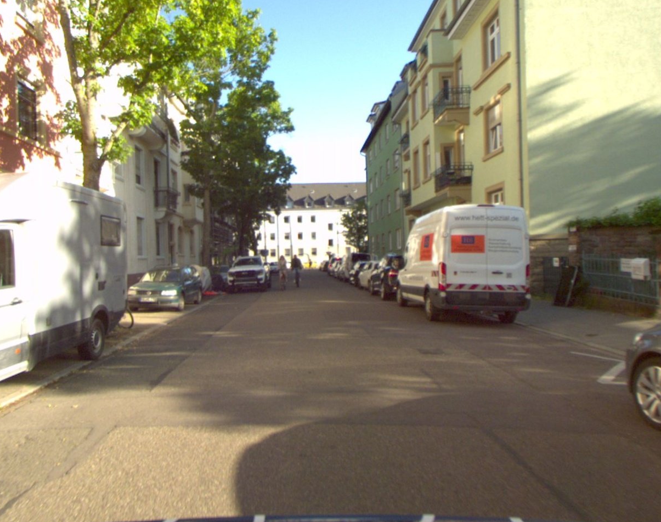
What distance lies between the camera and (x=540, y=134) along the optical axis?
56.8 feet

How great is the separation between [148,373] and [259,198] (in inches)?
1208

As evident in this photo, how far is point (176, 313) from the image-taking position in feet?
51.6

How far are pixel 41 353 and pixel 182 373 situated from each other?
2084mm

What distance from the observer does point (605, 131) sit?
57.2 ft

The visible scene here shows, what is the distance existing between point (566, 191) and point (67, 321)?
51.6 feet

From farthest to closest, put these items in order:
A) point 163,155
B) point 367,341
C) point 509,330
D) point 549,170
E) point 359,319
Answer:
point 163,155 → point 549,170 → point 359,319 → point 509,330 → point 367,341

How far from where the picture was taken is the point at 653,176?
57.7 ft

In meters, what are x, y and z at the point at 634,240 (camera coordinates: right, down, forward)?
(7.70, -0.51, 14.25)

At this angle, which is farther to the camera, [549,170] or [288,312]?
[549,170]

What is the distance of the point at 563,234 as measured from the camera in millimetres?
17318

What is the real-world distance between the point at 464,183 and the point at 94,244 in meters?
17.9

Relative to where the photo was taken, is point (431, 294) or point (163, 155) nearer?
point (431, 294)

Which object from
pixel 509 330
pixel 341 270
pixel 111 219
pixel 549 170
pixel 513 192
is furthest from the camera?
pixel 341 270

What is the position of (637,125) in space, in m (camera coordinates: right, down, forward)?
(9.53, -4.30, 17.52)

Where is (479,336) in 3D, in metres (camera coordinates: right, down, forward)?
(2.88, 1.53, 10.54)

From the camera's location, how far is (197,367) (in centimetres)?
775

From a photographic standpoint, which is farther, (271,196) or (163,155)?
(271,196)

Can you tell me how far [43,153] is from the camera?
44.6ft

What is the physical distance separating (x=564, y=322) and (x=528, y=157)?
6.97m

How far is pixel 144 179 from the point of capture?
77.3 ft

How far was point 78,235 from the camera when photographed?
7.22 meters

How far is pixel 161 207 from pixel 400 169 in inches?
711
